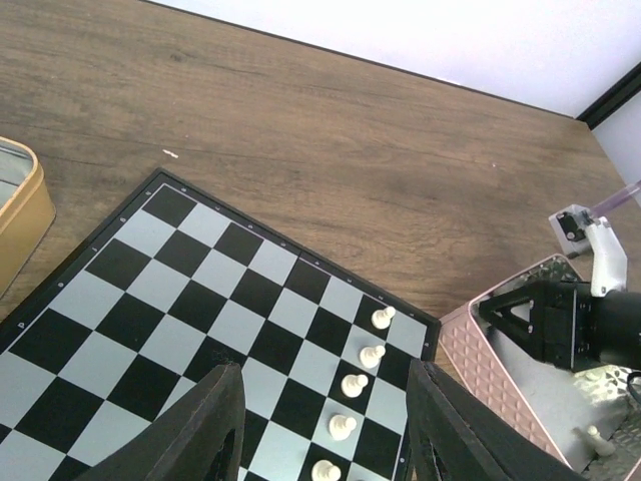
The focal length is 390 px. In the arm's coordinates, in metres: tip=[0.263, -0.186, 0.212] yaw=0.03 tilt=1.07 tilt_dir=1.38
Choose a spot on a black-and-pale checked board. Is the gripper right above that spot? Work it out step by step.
Black-and-pale checked board: pixel (201, 291)
Spot straight below the gripper: (219, 460)
Offset right in the image ≈ -0.028 m
Offset up in the image ≈ 0.110 m
Image right, in the arm's axes = (cos(yaw), sin(yaw)) = (cos(0.03), sin(0.03)) = (1.000, 0.030)
Image up, in the arm's axes = (-sin(yaw), cos(yaw)) = (-0.030, 1.000)
Move = offset right · image right + offset up · image up = -0.028 · (1.000, 0.030) + 0.110 · (-0.030, 1.000) = (-0.031, 0.109) m
New position = tip + move = (0.263, -0.186) + (-0.031, 0.109) = (0.232, -0.077) m
Distance to move = √((-0.031)² + 0.109²) = 0.113 m
Lined up (within 0.02 m)? 0.113 ≥ 0.02, so no
